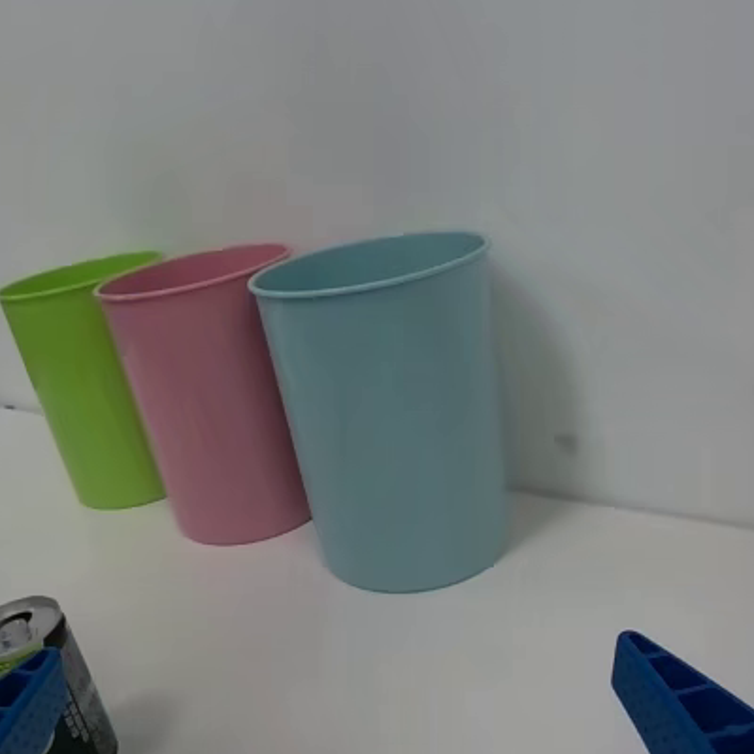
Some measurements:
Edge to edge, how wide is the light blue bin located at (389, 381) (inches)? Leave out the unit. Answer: 5.6
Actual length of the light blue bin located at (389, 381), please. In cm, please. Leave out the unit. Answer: 26.4
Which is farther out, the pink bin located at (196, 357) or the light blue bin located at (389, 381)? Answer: pink bin
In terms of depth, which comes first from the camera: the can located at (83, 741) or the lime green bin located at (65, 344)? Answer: can
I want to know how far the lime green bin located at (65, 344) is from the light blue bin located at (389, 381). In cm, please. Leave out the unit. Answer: 34.3
